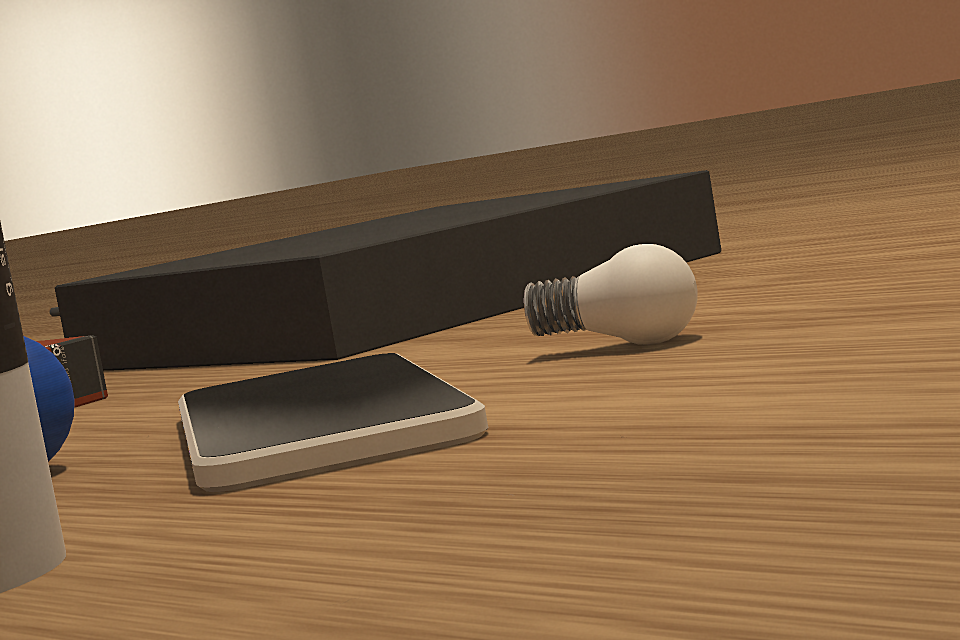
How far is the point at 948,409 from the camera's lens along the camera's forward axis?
0.343m

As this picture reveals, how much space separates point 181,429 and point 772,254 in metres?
0.311

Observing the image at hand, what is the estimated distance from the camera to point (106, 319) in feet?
2.325

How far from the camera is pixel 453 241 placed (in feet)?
2.146

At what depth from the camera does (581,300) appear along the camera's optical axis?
20.00 inches

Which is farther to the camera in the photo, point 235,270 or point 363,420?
point 235,270

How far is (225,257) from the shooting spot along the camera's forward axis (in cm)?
72.0

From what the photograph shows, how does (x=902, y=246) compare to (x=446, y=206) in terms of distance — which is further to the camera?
(x=446, y=206)

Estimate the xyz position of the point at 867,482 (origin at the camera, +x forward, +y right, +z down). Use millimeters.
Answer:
(294, 66, 28)

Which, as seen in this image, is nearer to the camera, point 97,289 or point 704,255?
point 97,289

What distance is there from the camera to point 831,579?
0.241 m

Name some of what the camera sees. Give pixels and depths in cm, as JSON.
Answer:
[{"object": "box", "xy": [379, 276], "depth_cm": 62.7}]

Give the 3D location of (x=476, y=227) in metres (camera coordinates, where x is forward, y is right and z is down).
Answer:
(0.663, -0.001, -0.036)

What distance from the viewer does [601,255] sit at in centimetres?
71.4

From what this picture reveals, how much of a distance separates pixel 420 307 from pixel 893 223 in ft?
0.815

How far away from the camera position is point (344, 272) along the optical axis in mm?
615

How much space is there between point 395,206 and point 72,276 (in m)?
0.574
